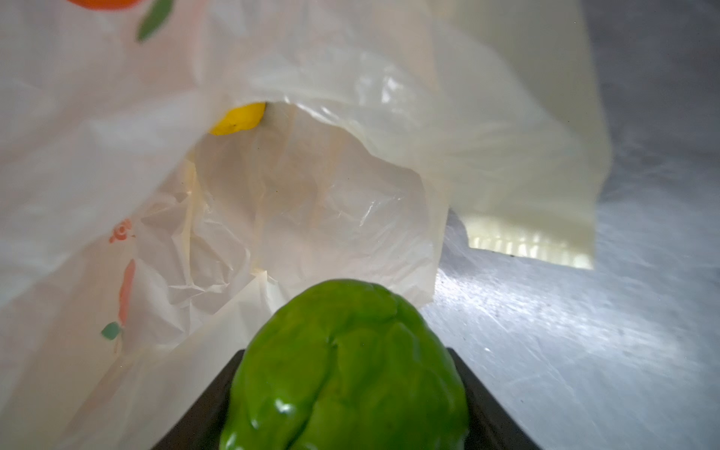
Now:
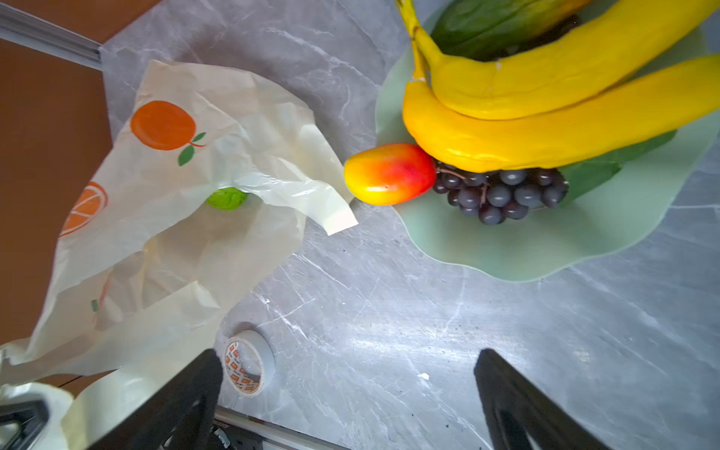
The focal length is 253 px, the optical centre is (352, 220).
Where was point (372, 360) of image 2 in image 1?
out of view
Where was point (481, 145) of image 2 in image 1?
out of view
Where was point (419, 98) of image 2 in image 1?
out of view
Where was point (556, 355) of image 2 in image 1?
out of view
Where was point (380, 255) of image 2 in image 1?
[633, 293]
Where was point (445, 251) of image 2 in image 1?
out of view
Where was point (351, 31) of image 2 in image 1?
out of view
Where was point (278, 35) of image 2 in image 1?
out of view
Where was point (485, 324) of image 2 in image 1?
out of view
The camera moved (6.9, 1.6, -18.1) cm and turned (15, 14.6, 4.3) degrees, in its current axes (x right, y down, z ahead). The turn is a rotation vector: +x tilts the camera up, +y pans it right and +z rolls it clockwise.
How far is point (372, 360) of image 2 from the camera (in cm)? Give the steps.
Match in image 1: out of view, so can't triangulate
Depth by eye ≈ 33.7 cm
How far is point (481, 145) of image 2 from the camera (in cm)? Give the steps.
Match in image 1: out of view, so can't triangulate
Depth by eye ≈ 17.2 cm
